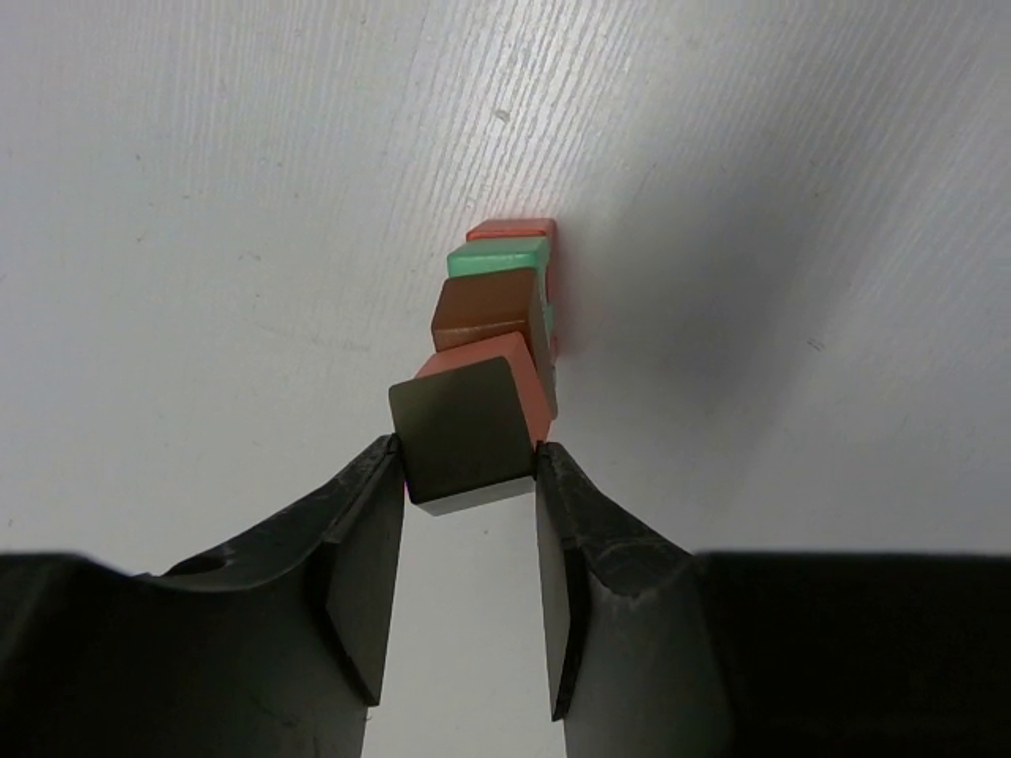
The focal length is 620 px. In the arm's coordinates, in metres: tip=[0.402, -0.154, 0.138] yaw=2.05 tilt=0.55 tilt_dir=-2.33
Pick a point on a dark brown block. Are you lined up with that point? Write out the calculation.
Dark brown block: at (462, 422)
Spot straight below the gripper: (471, 454)
Gap right in the picture ≈ -0.001 m
Gap up in the picture ≈ 0.012 m
Picture right, in the arm's axes = (cos(yaw), sin(yaw)) = (cos(2.05), sin(2.05)) = (-0.461, 0.887)
Picture up, in the arm's axes = (-sin(yaw), cos(yaw)) = (-0.887, -0.461)
Move = gap right * picture right + gap up * picture up = -0.001 * (-0.461, 0.887) + 0.012 * (-0.887, -0.461) = (-0.010, -0.006) m
New position = tip + move = (0.402, -0.154) + (-0.010, -0.006) = (0.392, -0.160) m
Distance to move = sqrt((-0.010)^2 + (-0.006)^2) = 0.012 m
Lined up (within 0.02 m)? 0.012 < 0.02, so yes
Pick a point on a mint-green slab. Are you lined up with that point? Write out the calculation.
Mint-green slab: at (496, 258)
Spot straight below the gripper: (471, 454)
Gap right in the picture ≈ -0.007 m, after correcting for the viewing angle (in raw pixels, the point is right of the landing spot)
Gap up in the picture ≈ 0.035 m
Picture right, in the arm's axes = (cos(yaw), sin(yaw)) = (cos(2.05), sin(2.05)) = (-0.461, 0.887)
Picture up, in the arm's axes = (-sin(yaw), cos(yaw)) = (-0.887, -0.461)
Move = gap right * picture right + gap up * picture up = -0.007 * (-0.461, 0.887) + 0.035 * (-0.887, -0.461) = (-0.028, -0.022) m
New position = tip + move = (0.402, -0.154) + (-0.028, -0.022) = (0.374, -0.176) m
Distance to move = sqrt((-0.028)^2 + (-0.022)^2) = 0.036 m
Lined up (within 0.02 m)? 0.036 >= 0.02, so no
